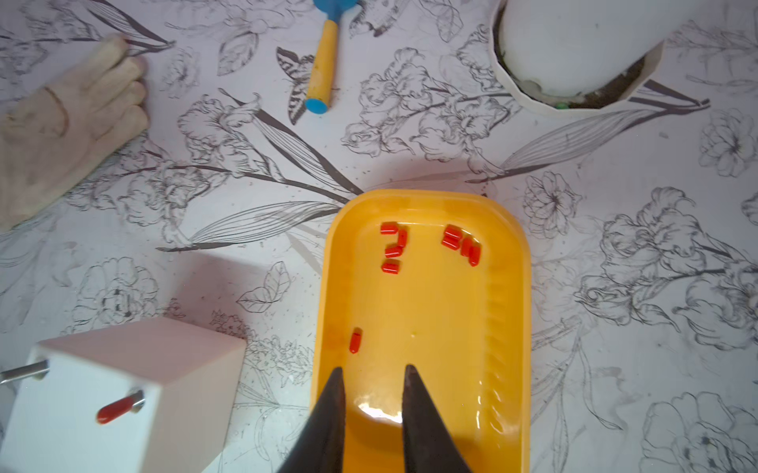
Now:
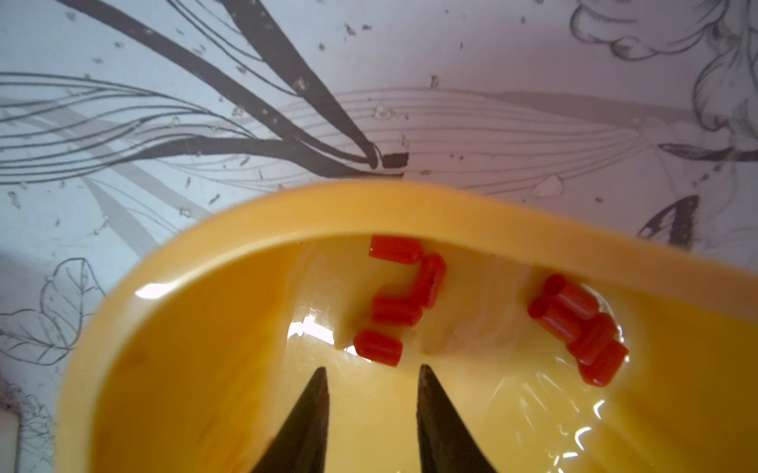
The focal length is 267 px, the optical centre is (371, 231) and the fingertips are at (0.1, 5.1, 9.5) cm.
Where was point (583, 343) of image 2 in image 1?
[463, 250]
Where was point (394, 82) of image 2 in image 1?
[379, 182]
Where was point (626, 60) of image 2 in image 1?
[443, 162]
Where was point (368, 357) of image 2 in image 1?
[387, 272]
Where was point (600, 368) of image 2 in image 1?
[471, 257]
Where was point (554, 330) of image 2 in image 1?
[451, 247]
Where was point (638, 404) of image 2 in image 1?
[492, 269]
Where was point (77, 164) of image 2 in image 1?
[283, 228]
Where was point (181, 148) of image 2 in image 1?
[316, 215]
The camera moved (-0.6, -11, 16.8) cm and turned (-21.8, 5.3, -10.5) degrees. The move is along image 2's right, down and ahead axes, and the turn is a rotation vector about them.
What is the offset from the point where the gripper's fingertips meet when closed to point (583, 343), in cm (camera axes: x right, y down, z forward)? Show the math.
Match in image 1: (463, 250)
Lens distortion: small
With the camera's turn undone = (463, 250) rotated by (21.8, -5.3, 10.5) degrees = (443, 162)
Parallax in y = 162 − 343 = -181 px
Pixels from centre = 162 − 231 = -69 px
Depth = (focal length × move down − pixels from centre × move ahead) ÷ parallax = (267 × (-11) − (-69) × 16.8) ÷ (-181) = (-2937 − (-1159.2)) ÷ (-181) = -1777.8 ÷ (-181) = 9.8 cm
Right of the camera ≈ 7.8 cm
Down from the camera ≈ 3.8 cm
From the fingertips = (right, down, depth) − fingertips = (7.8, 3.8, 9.8) − (0.1, 5.1, 9.5) = (7.7, -1.3, 0.3) cm
Would the fingertips close on that exact spot? no
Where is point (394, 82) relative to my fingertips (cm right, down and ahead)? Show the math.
Match in image 1: (379, 182)
Lens distortion: small, but non-square pixels can throw off triangulation
Depth ≈ 8.8 cm
Right of the camera ≈ 0.8 cm
Down from the camera ≈ -4.6 cm
From the fingertips = (right, down, depth) − fingertips = (0.8, -4.6, 8.8) − (0.1, 5.1, 9.5) = (0.7, -9.7, -0.7) cm
Would the fingertips close on that exact spot? no
